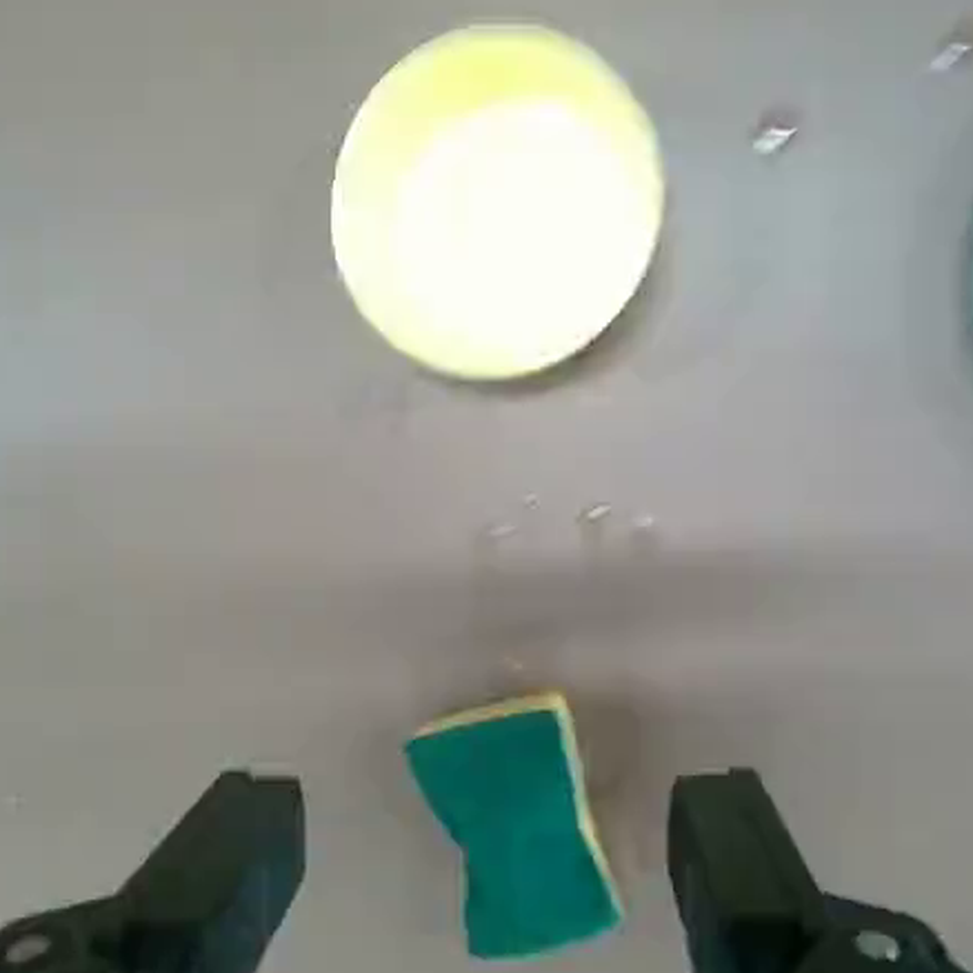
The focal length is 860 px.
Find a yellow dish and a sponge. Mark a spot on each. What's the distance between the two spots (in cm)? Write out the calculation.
Yellow dish: pixel (498, 198), depth ≈ 34.6 cm
Sponge: pixel (512, 825), depth ≈ 35.8 cm
Gap across the image ≈ 25.7 cm
Depth gap = 35.8 - 34.6 = 1.2 cm
Total distance = sqrt(gap across the image^2 + depth gap^2) = sqrt(25.7^2 + 1.2^2) = 25.7 cm
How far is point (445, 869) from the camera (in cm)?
39.5
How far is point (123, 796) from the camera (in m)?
0.41
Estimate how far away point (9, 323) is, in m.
0.39
